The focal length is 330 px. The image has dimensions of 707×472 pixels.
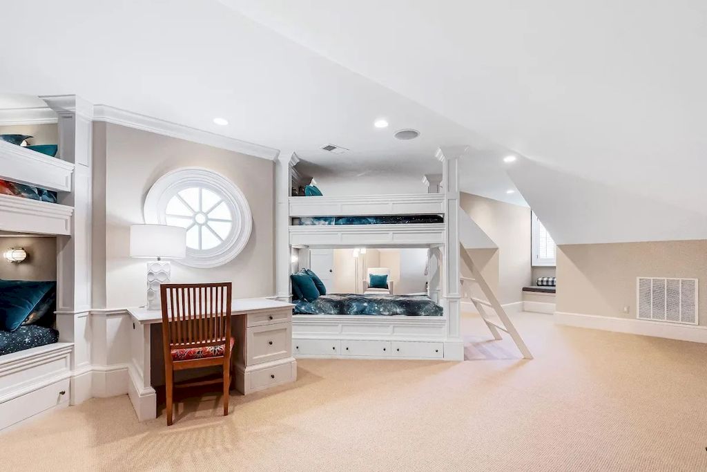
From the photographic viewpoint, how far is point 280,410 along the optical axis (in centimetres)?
246

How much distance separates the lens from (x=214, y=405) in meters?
2.57

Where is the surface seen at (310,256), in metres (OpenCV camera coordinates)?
(-0.62, 0.30, 4.78)

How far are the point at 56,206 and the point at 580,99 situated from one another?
376 cm

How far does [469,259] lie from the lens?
3916 mm

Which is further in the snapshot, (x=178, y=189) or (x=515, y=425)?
(x=178, y=189)

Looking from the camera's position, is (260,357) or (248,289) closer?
(260,357)

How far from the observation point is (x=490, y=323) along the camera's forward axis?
425 centimetres

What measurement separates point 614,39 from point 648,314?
504 cm

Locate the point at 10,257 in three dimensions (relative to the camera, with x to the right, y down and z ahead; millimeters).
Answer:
(-2825, 176, 2742)

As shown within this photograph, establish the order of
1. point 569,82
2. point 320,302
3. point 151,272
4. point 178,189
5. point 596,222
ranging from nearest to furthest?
point 569,82 < point 151,272 < point 178,189 < point 320,302 < point 596,222

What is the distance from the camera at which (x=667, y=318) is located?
4.66 metres

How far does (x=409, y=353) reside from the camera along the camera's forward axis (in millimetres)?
3723

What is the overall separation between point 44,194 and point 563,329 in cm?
659

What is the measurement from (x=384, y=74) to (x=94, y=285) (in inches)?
114

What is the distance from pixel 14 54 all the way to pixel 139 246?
4.61ft

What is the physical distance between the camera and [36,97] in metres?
2.62

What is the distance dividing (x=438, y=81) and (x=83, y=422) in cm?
336

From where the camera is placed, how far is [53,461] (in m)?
1.86

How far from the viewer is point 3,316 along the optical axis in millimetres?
2383

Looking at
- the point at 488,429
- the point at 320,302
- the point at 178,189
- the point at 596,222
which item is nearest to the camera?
the point at 488,429

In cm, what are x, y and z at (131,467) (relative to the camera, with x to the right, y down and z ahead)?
(-119, 124, 179)

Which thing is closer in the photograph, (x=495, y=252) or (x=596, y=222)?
(x=596, y=222)
